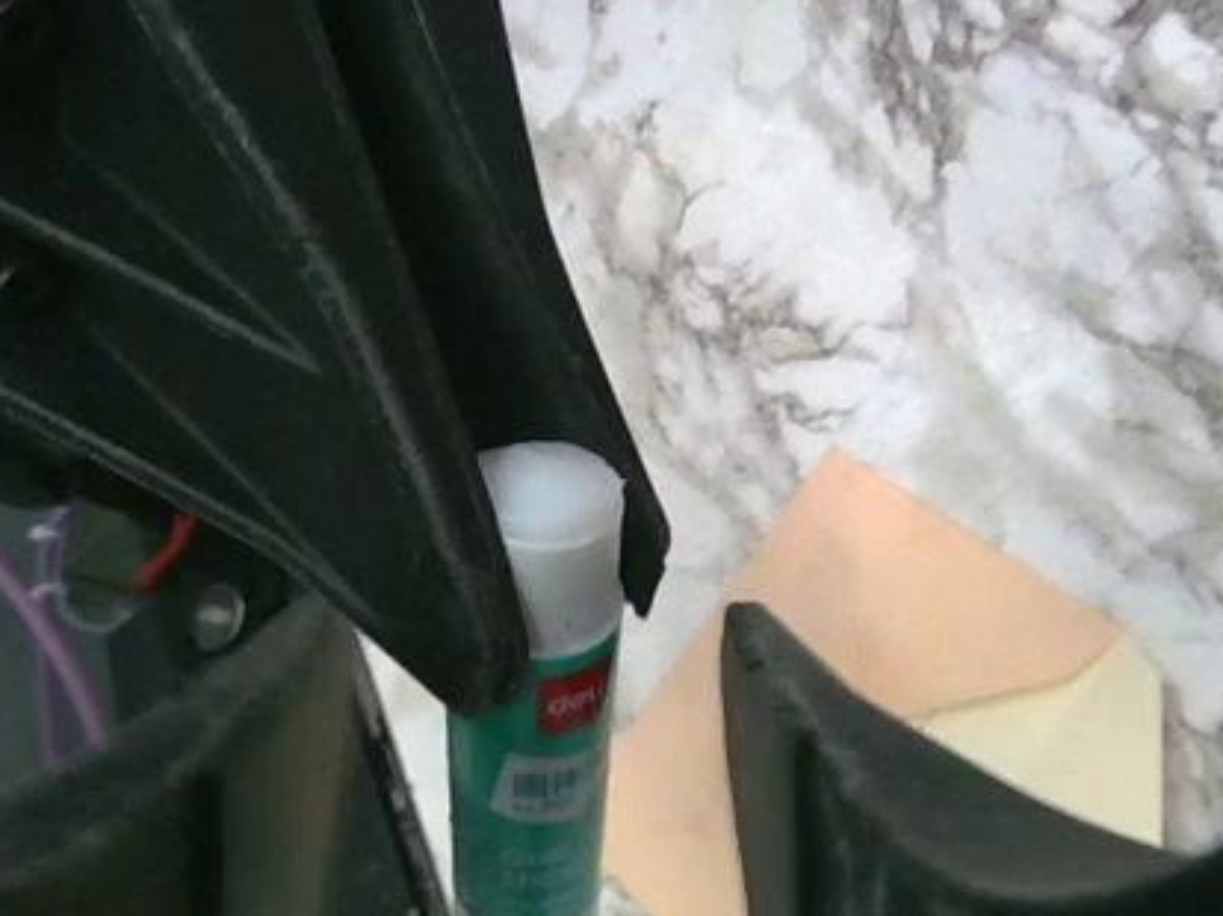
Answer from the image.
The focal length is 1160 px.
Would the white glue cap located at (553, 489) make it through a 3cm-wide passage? Yes
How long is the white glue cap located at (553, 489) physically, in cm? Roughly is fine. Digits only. 2
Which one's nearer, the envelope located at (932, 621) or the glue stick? glue stick
